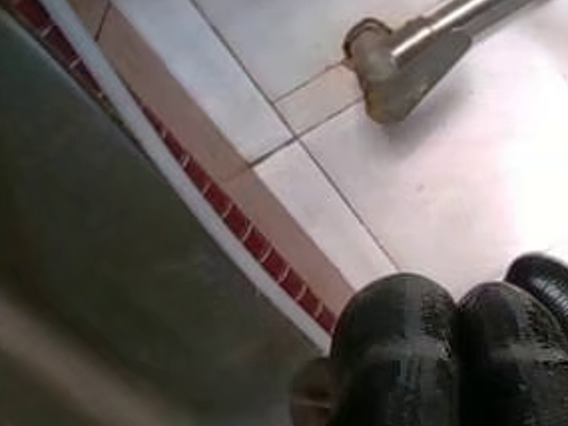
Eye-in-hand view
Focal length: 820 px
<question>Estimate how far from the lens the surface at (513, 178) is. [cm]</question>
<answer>The distance between the lens and the surface at (513, 178) is 56.4 cm.</answer>
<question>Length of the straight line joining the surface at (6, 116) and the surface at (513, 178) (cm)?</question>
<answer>The actual distance between the surface at (6, 116) and the surface at (513, 178) is close to 33.9 cm.</answer>
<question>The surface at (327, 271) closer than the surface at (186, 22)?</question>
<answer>Nope</answer>
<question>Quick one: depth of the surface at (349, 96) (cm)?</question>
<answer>The surface at (349, 96) sits 51.8 cm from the camera.</answer>
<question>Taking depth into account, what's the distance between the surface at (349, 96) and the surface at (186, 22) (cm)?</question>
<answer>The distance of the surface at (349, 96) from the surface at (186, 22) is about 11.1 cm.</answer>
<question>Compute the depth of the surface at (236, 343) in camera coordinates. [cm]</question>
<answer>The camera sees the surface at (236, 343) at a depth of 50.6 cm.</answer>
